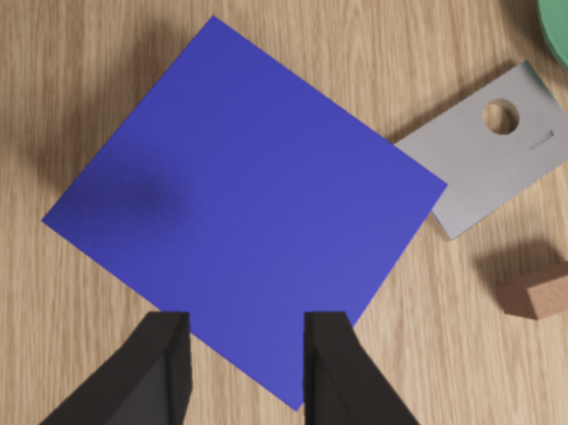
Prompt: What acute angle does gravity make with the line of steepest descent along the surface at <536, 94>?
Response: 90 deg

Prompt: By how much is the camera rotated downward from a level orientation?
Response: 84 deg

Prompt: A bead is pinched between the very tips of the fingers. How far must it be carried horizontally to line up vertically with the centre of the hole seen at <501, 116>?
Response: 22 cm

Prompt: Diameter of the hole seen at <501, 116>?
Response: 3 cm

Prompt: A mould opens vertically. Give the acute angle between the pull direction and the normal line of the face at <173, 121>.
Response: 0 deg

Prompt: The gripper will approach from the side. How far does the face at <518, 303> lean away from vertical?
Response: 0 deg

